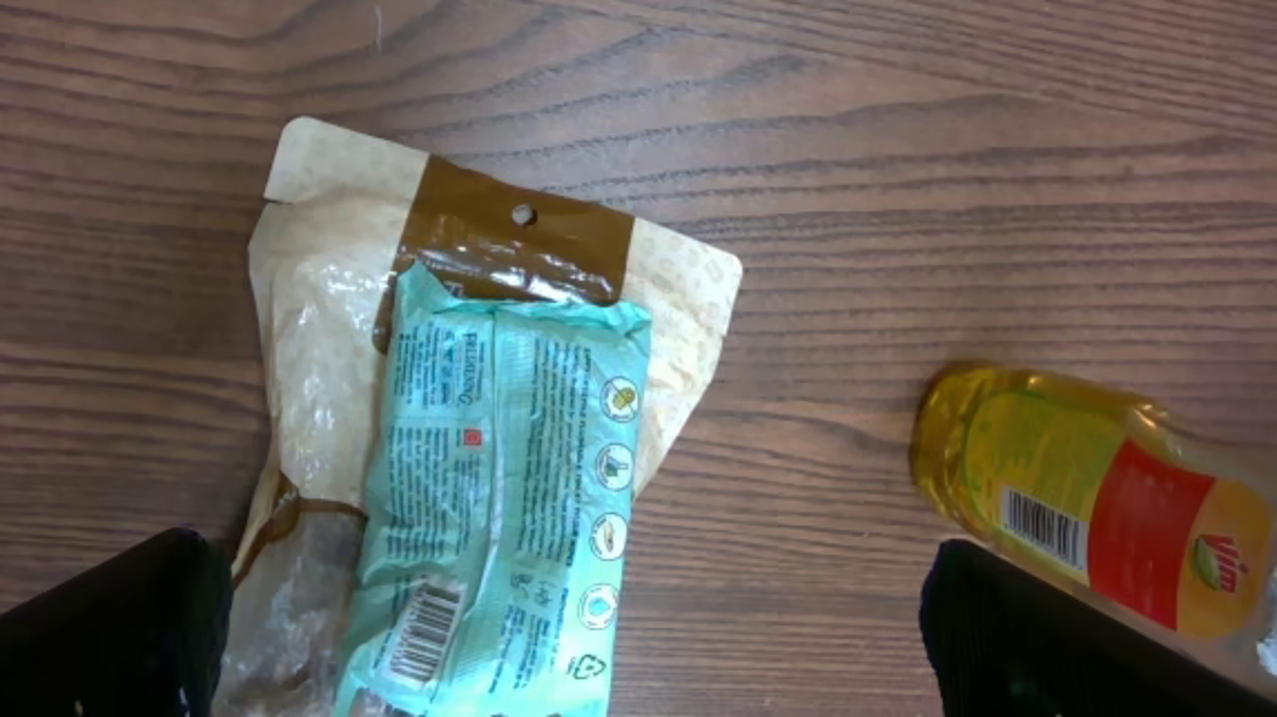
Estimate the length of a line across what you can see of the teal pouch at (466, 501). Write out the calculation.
Physical size: about 7.4 cm
Edges: (366, 488), (627, 523)
Size in pixels = sqrt((627 - 366)^2 + (523 - 488)^2) = 263 px
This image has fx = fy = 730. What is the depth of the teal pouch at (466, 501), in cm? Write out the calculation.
Distance from the camera = focal length * physical size / size in pixels = 730 * 7.4 / 263 = 20.5 cm
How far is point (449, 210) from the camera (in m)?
0.22
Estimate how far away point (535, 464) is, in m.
0.20
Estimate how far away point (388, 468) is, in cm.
20.1
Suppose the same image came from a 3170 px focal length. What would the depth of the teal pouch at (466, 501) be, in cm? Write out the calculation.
Distance from the camera = focal length * physical size / size in pixels = 3170 * 7.4 / 263 = 89.2 cm
